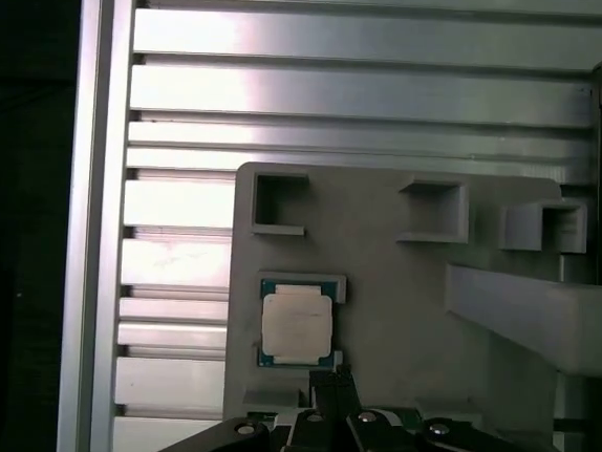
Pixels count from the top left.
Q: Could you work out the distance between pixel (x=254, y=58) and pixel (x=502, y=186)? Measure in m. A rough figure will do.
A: about 0.19 metres
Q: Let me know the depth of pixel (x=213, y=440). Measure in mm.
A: about 98 millimetres
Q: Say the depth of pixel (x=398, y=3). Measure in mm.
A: about 287 millimetres
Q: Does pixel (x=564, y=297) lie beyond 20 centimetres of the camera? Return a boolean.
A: false
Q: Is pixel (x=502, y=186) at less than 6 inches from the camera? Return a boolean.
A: false
